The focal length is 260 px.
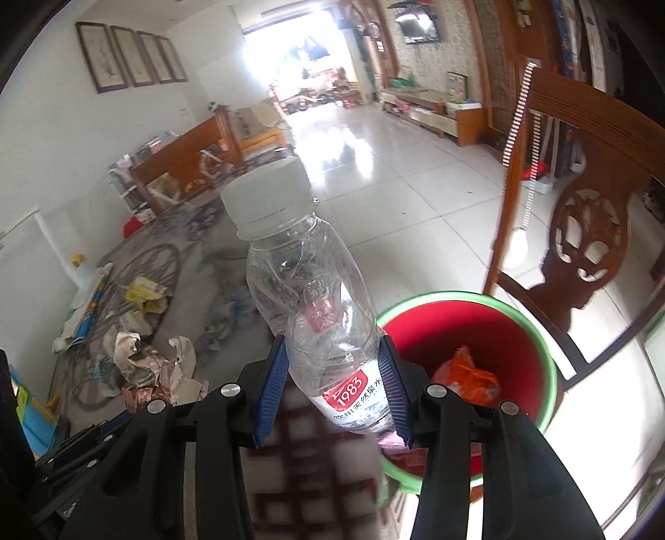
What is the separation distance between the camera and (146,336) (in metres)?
0.31

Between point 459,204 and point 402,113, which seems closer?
point 459,204

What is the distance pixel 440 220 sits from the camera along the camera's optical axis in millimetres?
1392

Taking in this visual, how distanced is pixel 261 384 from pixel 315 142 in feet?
11.10

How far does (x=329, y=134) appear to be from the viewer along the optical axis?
10.057ft

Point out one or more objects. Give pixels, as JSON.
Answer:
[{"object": "carved wooden chair", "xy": [582, 232]}, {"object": "empty clear plastic bottle", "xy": [311, 303]}]

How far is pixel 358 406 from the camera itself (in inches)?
5.03

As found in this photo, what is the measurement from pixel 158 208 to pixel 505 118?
8.203ft

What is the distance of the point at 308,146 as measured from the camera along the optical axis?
2916 millimetres

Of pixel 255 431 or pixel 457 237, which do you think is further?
pixel 457 237

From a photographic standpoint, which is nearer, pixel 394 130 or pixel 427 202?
pixel 427 202

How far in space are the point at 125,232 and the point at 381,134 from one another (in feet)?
8.90

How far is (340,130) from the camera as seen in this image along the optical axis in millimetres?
3062

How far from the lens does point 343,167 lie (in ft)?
7.24

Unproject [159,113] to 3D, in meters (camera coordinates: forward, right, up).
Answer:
(1.400, -1.431, 1.378)

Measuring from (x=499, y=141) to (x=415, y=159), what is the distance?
784 mm

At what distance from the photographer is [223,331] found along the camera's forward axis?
278 mm

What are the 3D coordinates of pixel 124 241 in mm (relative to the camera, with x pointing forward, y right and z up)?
(715, -781, 145)
